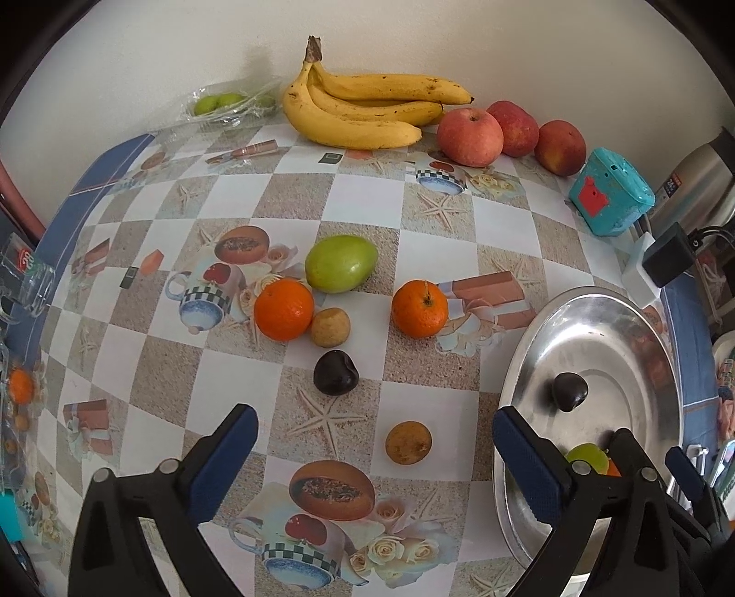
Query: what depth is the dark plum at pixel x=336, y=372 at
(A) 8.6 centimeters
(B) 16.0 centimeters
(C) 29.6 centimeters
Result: B
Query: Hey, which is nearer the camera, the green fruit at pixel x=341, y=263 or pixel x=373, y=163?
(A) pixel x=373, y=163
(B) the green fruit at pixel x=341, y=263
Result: B
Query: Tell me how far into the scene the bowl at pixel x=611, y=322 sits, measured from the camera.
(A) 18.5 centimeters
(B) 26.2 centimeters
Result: A
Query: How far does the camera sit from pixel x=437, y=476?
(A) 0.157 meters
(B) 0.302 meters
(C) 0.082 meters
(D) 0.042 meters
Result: A
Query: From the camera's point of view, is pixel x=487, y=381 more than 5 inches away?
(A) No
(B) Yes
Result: B
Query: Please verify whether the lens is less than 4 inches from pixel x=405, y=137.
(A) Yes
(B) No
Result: B
